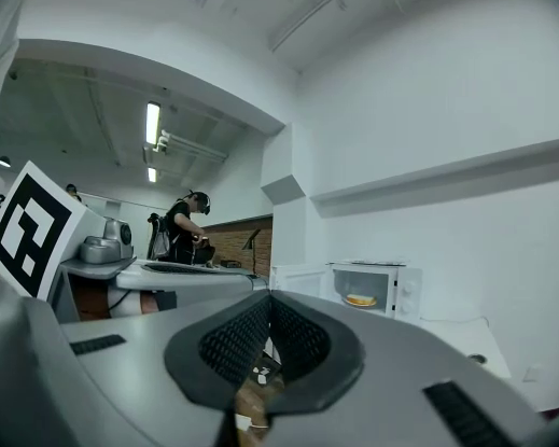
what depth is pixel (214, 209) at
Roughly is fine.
319 centimeters
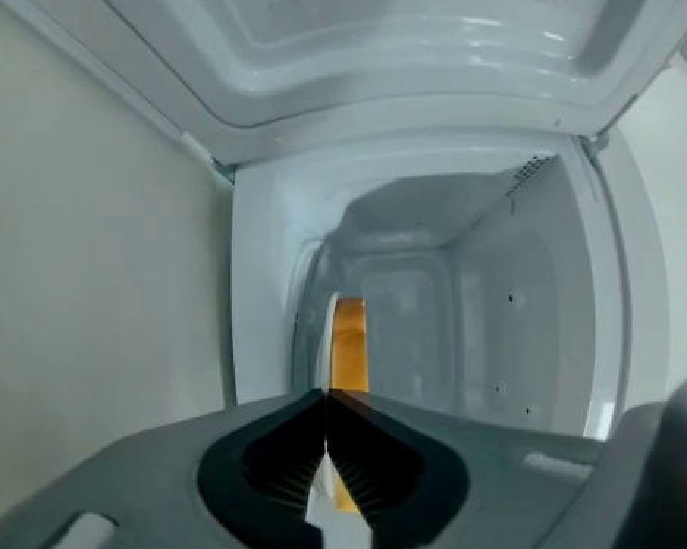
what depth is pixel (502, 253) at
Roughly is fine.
20 centimeters
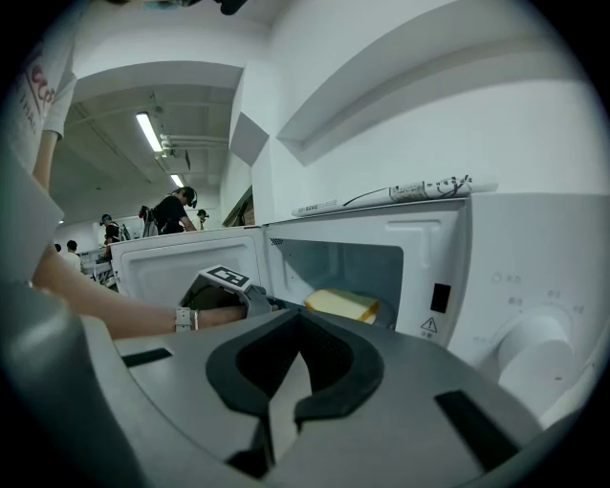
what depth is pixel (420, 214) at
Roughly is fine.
9 centimeters
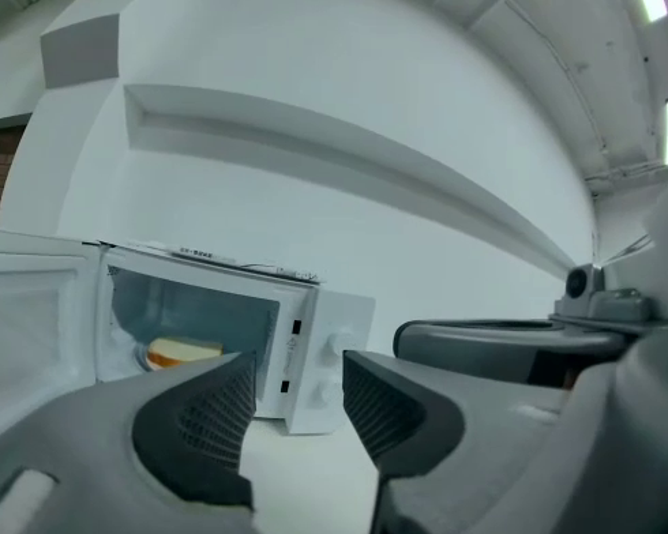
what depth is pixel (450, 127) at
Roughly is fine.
68 centimeters
